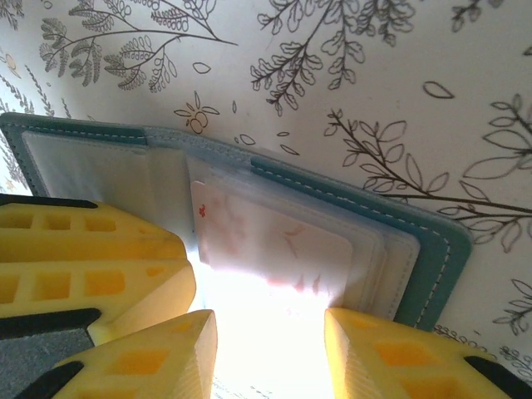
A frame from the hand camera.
What's the move from fingertips to the card holder near (131, 168), per gripper axis? 0.051 meters to the left, then 0.031 meters up, then 0.044 meters forward
